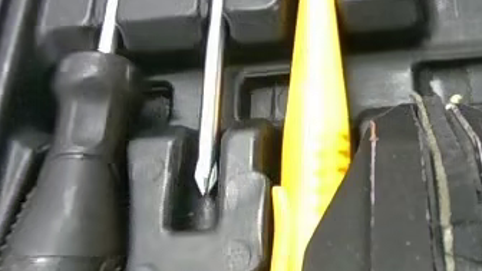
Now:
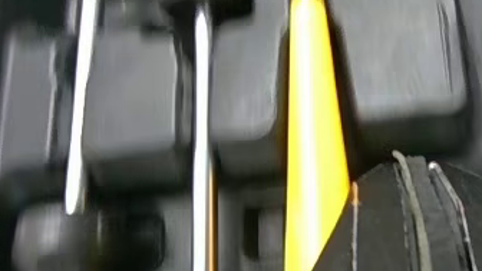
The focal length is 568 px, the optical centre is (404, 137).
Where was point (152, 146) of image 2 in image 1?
[175, 19]
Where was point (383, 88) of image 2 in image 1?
out of view
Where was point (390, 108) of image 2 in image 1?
out of view
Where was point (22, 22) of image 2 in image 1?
out of view
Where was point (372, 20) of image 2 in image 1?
out of view
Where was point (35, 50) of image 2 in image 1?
out of view
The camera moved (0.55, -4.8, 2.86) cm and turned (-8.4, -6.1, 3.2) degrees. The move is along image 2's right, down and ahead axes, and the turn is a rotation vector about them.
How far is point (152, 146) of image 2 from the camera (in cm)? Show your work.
Match in image 1: (175, 19)
Lens distortion: small
Without the rotation = (175, 19) rotated by (8.4, 6.1, -3.2) degrees = (227, -53)
Parallax in y = -53 − 146 = -199 px
Pixels from centre = -53 − 137 = -190 px
Depth = (focal length × move down − pixels from centre × move ahead) ÷ parallax = (568 × (-4.8) − (-190) × 2.86) ÷ (-199) = (-2726.4 − (-543.4)) ÷ (-199) = -2183 ÷ (-199) = 11.0 cm
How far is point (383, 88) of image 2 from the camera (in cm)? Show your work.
Match in image 1: out of view, so can't triangulate
Estimated depth ≈ 10.0 cm
